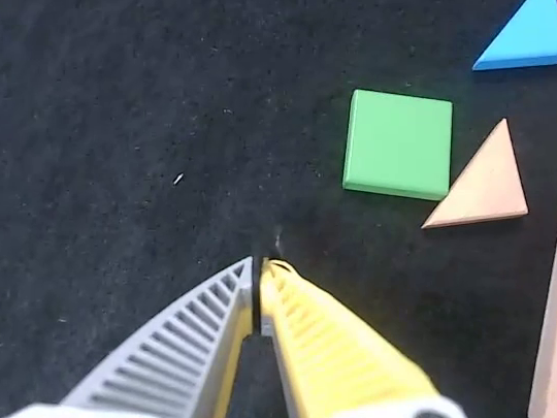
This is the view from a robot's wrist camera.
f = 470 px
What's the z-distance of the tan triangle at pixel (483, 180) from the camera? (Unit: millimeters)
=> I'd estimate 158 millimeters.
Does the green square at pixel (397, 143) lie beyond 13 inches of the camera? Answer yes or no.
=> No
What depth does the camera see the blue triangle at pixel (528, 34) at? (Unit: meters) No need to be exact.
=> I'd estimate 0.17 meters.
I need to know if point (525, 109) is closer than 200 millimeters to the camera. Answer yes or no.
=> Yes
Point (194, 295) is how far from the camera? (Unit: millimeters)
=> Somewhere near 112 millimeters.
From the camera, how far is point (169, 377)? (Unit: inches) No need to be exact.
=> That's 3 inches.
